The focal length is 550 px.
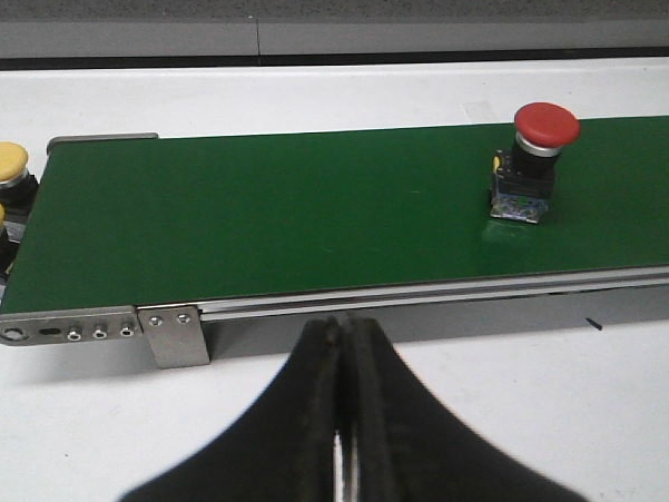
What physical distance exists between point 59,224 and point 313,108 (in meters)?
0.287

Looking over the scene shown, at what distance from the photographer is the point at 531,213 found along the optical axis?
363 mm

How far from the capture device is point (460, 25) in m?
0.592

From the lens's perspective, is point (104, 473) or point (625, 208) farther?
point (625, 208)

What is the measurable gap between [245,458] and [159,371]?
1.086 ft

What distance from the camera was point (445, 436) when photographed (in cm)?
6.9

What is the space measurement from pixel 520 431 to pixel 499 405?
2.0 cm

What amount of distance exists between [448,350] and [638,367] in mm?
133

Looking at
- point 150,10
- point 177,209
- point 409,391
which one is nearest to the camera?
point 409,391

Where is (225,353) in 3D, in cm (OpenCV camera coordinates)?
(-7.5, 7.0, 38.2)

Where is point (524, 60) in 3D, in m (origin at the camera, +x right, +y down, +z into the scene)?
(0.223, -0.223, 0.637)

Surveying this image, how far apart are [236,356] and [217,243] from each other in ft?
0.274

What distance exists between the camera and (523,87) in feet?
1.969

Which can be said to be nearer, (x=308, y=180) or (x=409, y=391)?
(x=409, y=391)

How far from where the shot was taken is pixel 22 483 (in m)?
0.324

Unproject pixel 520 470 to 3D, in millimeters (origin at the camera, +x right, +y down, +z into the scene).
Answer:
(20, 24, 61)

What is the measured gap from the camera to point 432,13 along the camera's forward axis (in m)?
0.578

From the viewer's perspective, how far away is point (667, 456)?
13.79 inches

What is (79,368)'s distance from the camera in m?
0.369

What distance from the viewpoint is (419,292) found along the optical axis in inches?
13.35

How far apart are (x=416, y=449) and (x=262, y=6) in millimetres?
563

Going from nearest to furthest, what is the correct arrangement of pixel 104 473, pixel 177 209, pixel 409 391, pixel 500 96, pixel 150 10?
pixel 409 391
pixel 104 473
pixel 177 209
pixel 150 10
pixel 500 96

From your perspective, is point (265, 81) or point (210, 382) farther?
point (265, 81)
